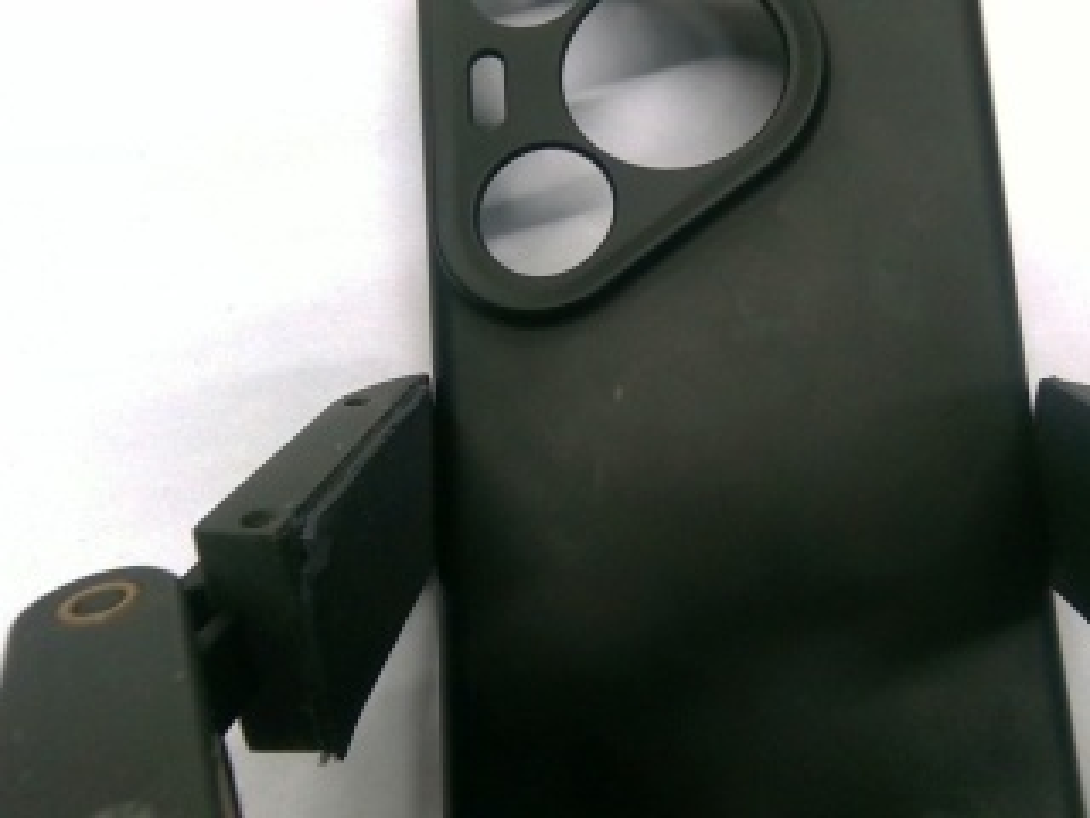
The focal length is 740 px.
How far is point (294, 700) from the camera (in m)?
0.065
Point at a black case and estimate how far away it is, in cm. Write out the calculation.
Pixel: (751, 622)
Opposite edges: (442, 418), (1027, 398)
Size in the image = √((1027 − 442)² + (418 − 398)²) = 585 px
Actual size ≈ 7.3 cm
Distance = focal length × actual size / size in the image = 740 × 7.3 / 585 = 9.2 cm
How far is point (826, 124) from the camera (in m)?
0.096
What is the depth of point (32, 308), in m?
0.108
